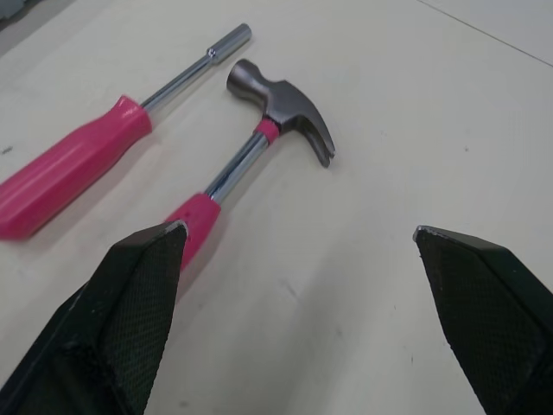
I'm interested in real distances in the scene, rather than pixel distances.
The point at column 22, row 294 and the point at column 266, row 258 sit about 105 mm from each other.
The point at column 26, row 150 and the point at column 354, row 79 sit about 185 mm from each other.
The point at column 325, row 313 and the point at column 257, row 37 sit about 171 mm from each other.
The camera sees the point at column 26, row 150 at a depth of 165 mm.
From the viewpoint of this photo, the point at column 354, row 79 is 209 mm away.
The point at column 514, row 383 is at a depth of 62 mm.
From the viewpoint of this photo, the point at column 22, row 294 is 141 mm away.
